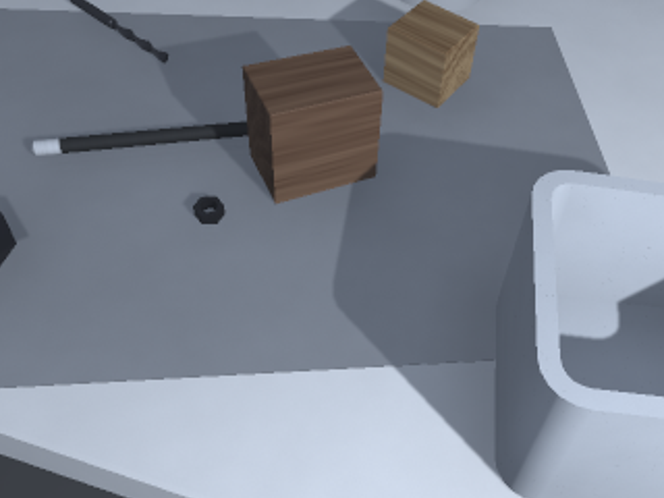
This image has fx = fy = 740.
The pen at [137, 137] has a depth from the camera of 410 mm.
Of pixel [291, 46] and the nut at [208, 204], the camera is farther from pixel [291, 46].
The 3D distance between the pen at [137, 137] and the block at [312, 121] comes to 106 mm.
From the lens, the block at [312, 121] is about 357 mm away.
Measured in 3D, the distance from pixel [262, 104] to pixel [557, 420] is 199 mm.
